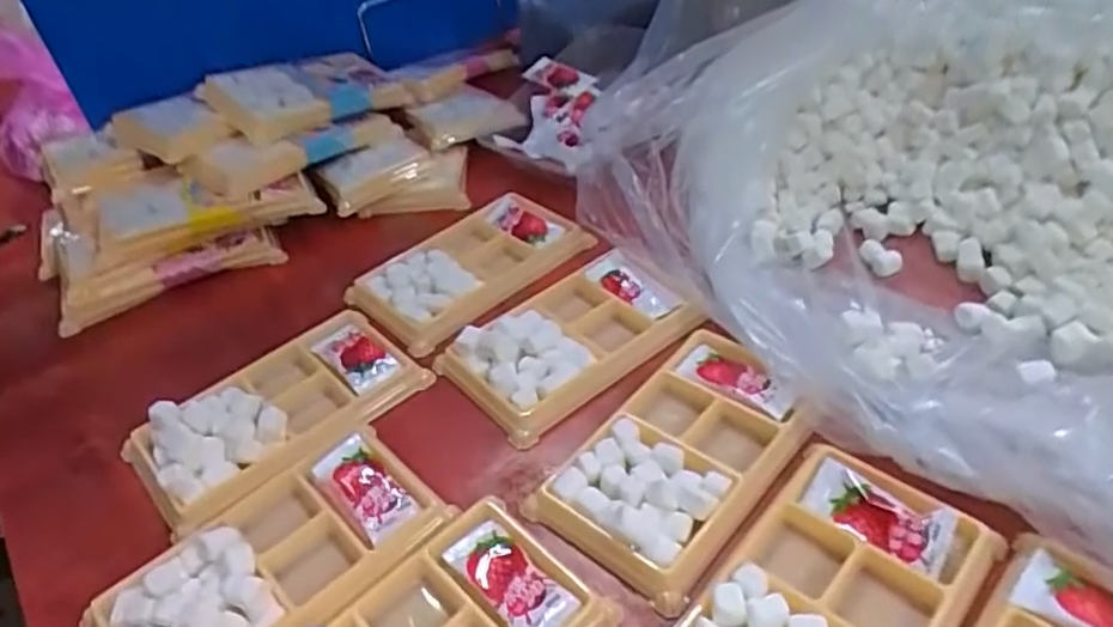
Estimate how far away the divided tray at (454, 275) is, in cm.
46.3
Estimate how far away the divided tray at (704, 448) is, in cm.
33.9
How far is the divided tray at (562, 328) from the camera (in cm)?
40.2
